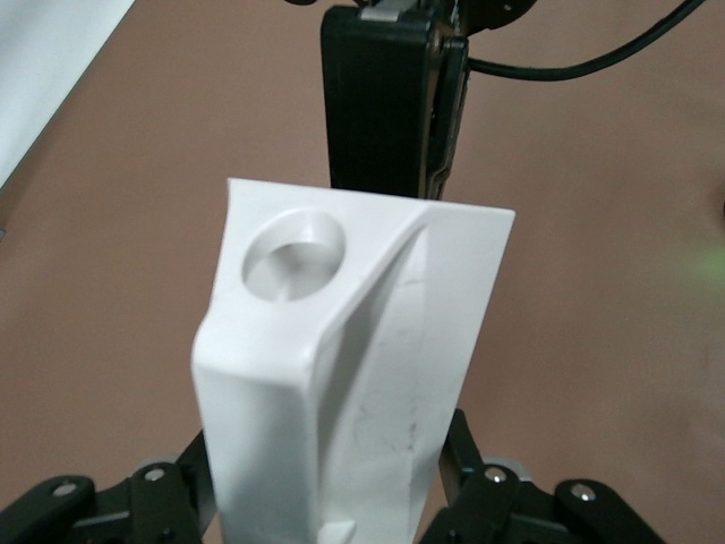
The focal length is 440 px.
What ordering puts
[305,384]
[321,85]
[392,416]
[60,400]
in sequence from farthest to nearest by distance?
[321,85] → [60,400] → [392,416] → [305,384]

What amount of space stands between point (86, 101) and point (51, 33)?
11.8 centimetres

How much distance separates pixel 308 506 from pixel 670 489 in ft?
2.109

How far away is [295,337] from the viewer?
0.085m

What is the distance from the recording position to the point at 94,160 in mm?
601

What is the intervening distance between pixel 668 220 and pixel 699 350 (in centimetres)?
18.9

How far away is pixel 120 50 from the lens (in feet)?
2.098

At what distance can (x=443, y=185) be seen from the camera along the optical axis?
0.646 feet

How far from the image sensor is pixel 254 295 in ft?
0.295

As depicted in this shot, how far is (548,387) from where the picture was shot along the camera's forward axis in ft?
1.879

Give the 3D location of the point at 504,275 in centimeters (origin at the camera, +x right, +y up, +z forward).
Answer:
(19.0, 0.1, 60.2)

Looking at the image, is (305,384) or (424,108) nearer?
(305,384)

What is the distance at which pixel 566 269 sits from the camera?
0.611m

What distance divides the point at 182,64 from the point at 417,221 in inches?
26.82

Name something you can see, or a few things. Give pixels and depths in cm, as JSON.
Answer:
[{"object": "cup", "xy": [363, 374], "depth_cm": 10.9}]

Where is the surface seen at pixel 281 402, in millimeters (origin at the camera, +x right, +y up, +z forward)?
(-17, -25, 87)

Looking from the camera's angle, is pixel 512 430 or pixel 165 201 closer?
pixel 512 430

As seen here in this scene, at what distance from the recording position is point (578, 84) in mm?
681
